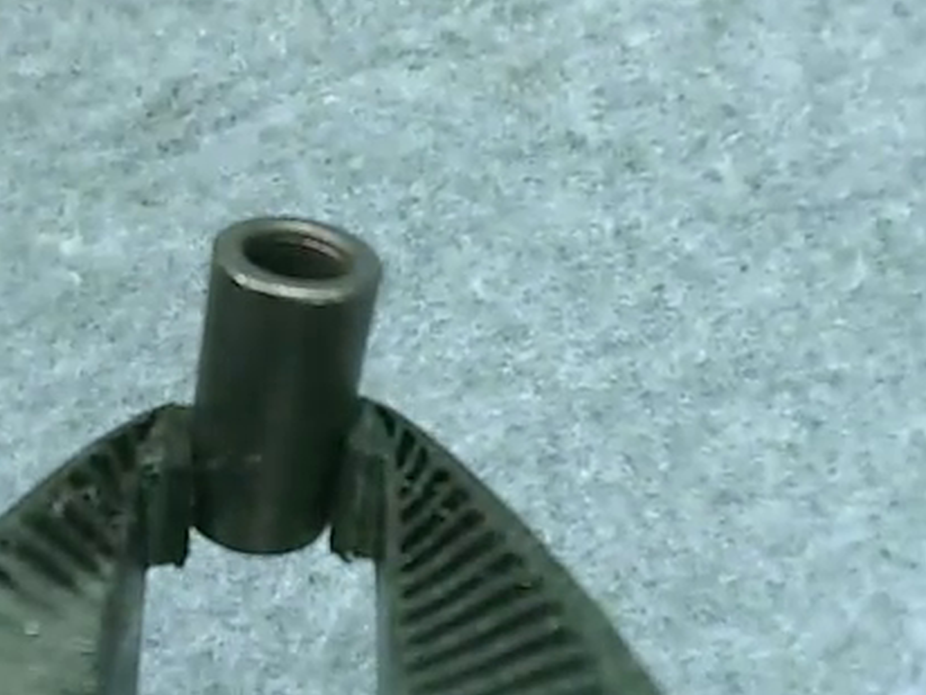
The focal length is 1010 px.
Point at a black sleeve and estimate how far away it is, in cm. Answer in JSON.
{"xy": [284, 365], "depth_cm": 10.8}
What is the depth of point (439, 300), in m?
0.184
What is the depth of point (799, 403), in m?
0.179
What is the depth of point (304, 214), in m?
0.187
